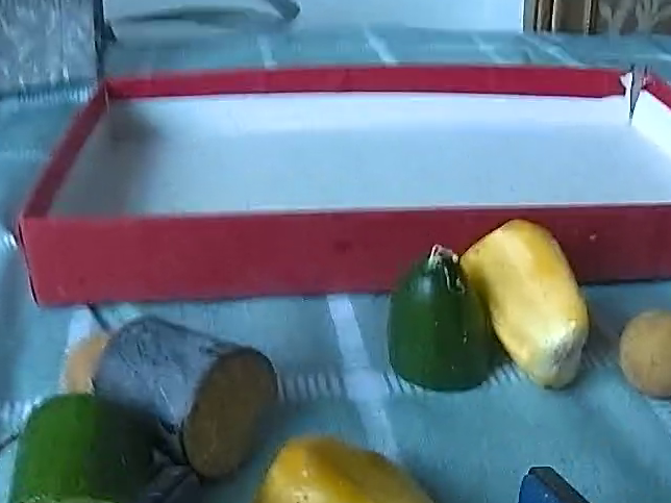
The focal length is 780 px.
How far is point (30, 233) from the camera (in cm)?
24.4
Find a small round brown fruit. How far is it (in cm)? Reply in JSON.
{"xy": [667, 356], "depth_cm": 22.0}
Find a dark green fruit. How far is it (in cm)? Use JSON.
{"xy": [441, 342], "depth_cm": 22.1}
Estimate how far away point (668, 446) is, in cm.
21.0
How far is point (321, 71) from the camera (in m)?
0.42
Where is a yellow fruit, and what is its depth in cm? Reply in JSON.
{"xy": [516, 267], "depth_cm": 23.1}
